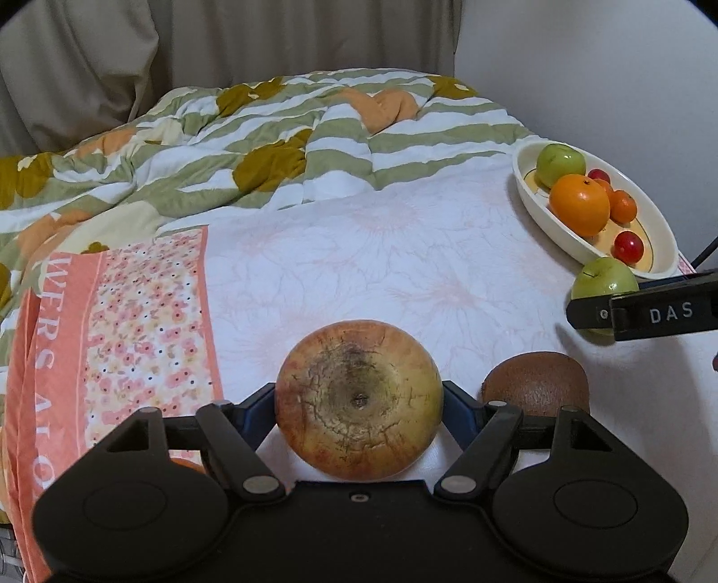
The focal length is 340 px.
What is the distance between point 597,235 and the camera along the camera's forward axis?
0.255m

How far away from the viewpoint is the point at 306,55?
0.984 m

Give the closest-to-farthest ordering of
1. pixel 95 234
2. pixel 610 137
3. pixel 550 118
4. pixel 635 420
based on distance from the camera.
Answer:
pixel 635 420, pixel 95 234, pixel 610 137, pixel 550 118

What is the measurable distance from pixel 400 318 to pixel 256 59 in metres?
1.267

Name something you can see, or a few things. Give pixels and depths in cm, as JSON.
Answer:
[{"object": "brown kiwi", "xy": [536, 384], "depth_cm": 14.7}, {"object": "reddish-yellow apple", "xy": [359, 399], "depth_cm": 12.4}, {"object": "pink floral towel", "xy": [135, 314], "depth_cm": 20.7}, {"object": "rumpled striped quilt", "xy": [269, 148], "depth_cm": 61.6}]

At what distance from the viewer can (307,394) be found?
12.4 cm

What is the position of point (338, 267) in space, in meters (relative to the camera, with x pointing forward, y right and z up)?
(0.230, -0.015, 0.031)

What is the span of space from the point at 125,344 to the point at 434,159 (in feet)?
2.151

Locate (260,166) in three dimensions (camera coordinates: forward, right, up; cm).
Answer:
(57.9, -18.9, 28.1)

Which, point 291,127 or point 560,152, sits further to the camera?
point 291,127

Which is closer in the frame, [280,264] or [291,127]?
[280,264]

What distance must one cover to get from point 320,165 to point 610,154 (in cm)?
78.6

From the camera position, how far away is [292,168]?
0.564 m

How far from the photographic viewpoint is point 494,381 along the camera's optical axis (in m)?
0.161

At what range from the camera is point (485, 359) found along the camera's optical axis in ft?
0.634

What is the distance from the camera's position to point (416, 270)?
0.753ft

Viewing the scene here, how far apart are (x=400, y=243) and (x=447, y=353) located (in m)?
0.092

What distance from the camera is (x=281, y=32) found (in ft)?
2.866
